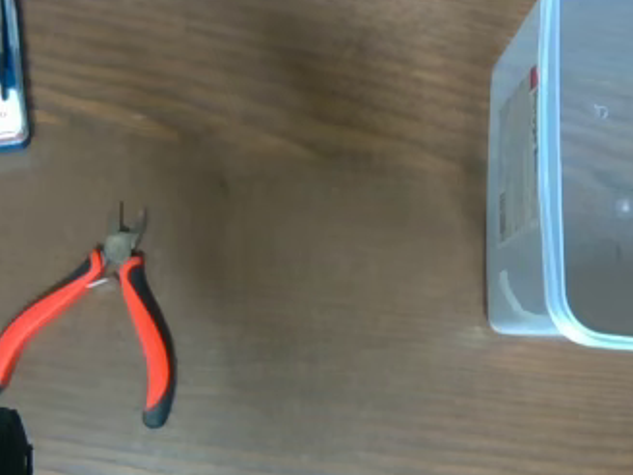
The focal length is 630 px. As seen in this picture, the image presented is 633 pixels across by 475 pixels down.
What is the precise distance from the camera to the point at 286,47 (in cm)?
35.9

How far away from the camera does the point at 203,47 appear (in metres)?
0.353

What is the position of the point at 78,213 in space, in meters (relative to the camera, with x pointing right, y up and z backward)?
(-0.122, 0.012, -0.324)

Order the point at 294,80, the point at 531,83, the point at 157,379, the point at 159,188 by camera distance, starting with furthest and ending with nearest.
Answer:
the point at 294,80, the point at 159,188, the point at 157,379, the point at 531,83

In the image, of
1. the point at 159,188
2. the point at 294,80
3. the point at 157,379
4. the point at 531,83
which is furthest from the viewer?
the point at 294,80

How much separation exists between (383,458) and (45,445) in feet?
0.531

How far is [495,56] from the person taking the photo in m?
0.374

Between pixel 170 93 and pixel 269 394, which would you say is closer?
pixel 269 394

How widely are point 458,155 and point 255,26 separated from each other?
0.453ft

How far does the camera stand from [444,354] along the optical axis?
0.330 m

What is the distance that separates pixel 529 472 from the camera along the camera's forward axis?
1.055ft

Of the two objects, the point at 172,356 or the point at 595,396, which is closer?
the point at 172,356

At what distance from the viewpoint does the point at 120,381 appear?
1.011 feet

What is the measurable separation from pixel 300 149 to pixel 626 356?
214 mm

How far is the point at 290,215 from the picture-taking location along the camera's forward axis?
1.106 feet

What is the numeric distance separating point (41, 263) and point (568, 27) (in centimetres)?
29.7

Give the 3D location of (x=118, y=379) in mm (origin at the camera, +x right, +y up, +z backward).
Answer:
(-96, -69, -308)

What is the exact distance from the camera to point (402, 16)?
37.3 cm

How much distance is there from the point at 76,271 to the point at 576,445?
272 millimetres

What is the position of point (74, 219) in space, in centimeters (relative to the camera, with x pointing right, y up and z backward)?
(-12.3, 1.0, -32.3)

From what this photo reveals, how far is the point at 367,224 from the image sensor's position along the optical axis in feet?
1.118

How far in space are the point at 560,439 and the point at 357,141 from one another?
19.3 cm
